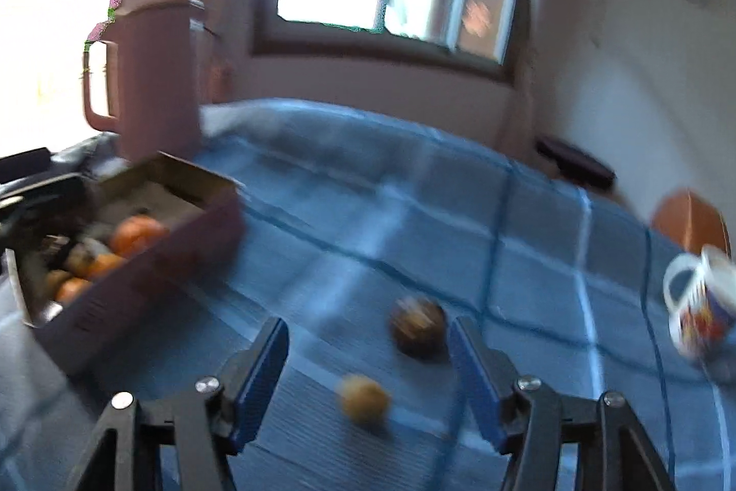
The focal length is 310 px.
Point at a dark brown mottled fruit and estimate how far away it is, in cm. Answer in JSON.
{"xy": [416, 320], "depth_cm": 18.2}
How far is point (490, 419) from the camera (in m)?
0.07
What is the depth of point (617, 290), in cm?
25.9
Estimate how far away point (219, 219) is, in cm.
21.6
